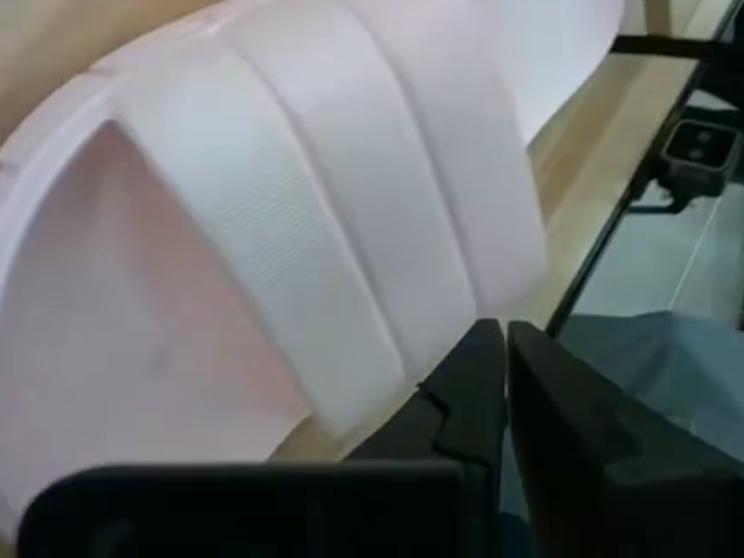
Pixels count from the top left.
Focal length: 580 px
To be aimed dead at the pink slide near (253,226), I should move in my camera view up.
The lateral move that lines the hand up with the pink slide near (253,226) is 1.8 inches left.
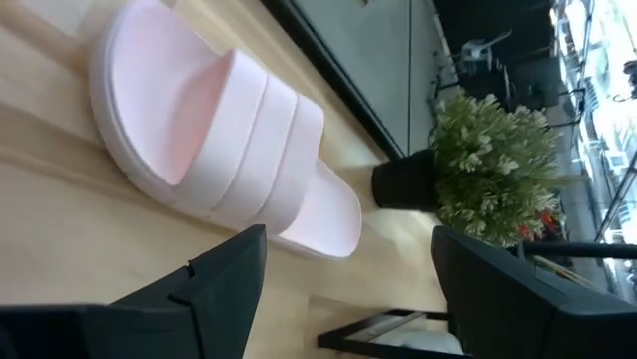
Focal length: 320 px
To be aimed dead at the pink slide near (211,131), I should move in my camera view up.
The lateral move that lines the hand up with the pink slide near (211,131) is 2.5 inches left.
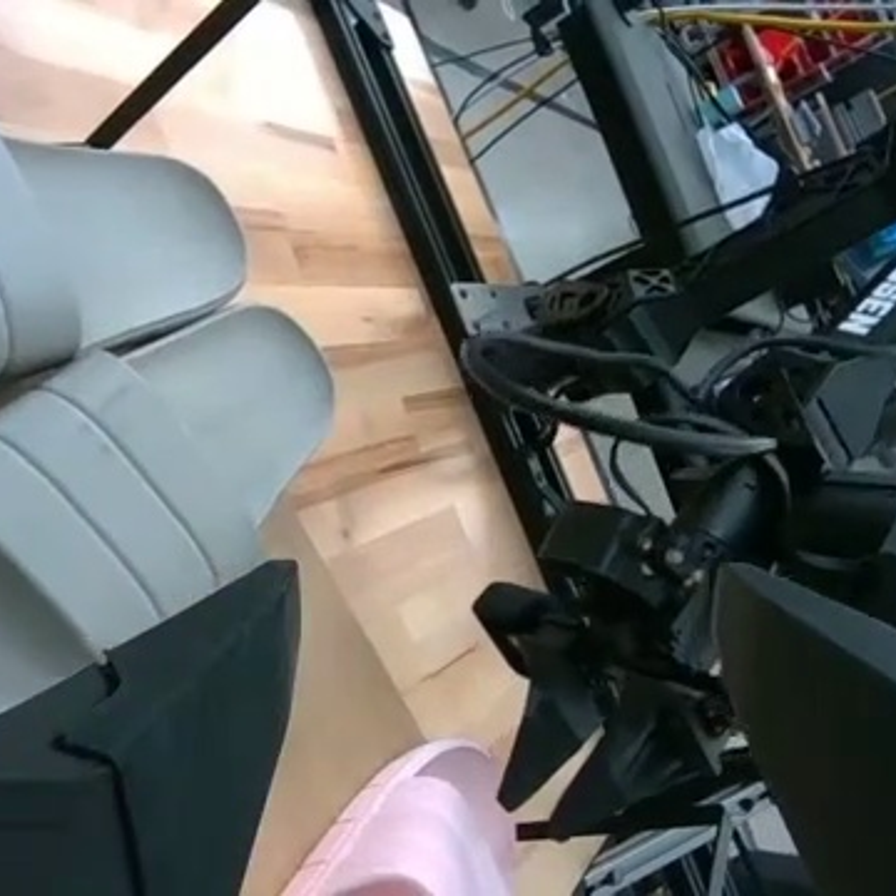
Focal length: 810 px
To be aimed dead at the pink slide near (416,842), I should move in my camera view down.
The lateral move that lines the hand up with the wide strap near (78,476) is 4.8 inches left.
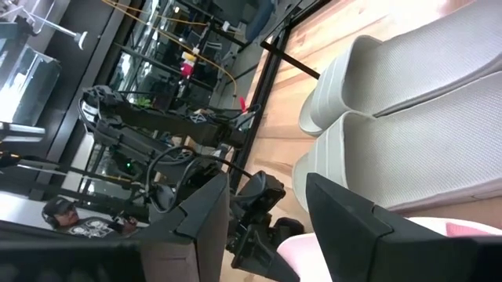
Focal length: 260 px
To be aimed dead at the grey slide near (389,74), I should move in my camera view up.
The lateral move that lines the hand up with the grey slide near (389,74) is 5.4 inches right.
